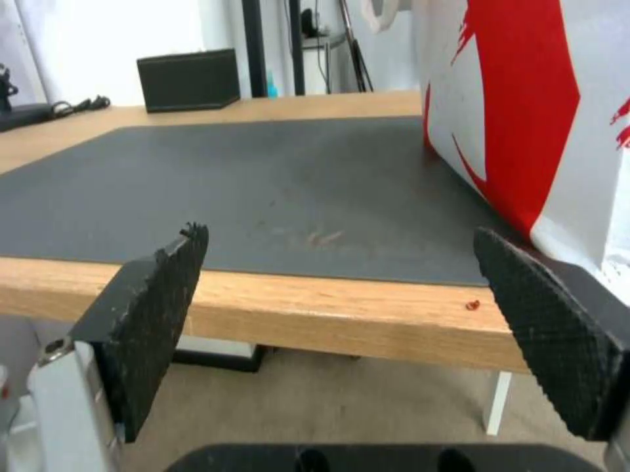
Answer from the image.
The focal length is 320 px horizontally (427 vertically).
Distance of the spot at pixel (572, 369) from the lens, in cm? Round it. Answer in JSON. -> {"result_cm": 8}
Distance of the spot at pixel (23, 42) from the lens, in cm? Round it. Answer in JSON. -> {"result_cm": 88}
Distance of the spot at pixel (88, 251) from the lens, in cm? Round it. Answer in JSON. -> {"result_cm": 28}
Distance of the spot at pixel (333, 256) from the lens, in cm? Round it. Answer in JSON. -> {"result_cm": 24}
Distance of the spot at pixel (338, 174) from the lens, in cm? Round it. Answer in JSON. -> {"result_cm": 36}
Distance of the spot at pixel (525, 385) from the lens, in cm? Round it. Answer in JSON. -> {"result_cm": 110}
